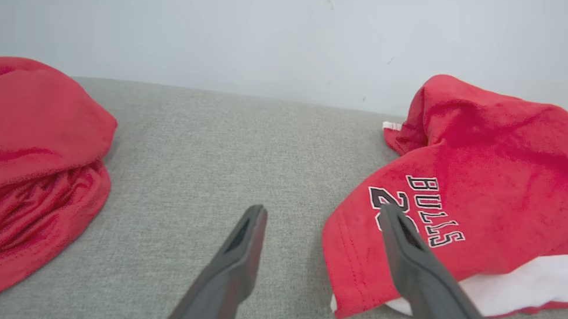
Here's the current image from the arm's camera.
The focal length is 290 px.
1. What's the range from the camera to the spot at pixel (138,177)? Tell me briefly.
The camera is 21.9 cm from the spot at pixel (138,177).
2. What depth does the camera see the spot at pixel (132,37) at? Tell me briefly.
Depth: 57.1 cm.
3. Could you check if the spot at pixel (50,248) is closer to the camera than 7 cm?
Nope
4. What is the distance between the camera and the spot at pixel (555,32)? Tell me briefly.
59.7 cm or so.
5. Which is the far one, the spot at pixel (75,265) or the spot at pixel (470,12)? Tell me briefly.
The spot at pixel (470,12) is the more distant one.
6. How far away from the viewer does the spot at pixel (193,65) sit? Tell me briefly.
About 60.4 cm from the camera.
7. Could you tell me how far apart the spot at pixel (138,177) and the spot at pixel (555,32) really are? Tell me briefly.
The distance is about 87.2 cm.
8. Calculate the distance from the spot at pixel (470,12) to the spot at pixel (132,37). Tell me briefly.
Just about 65.9 cm.
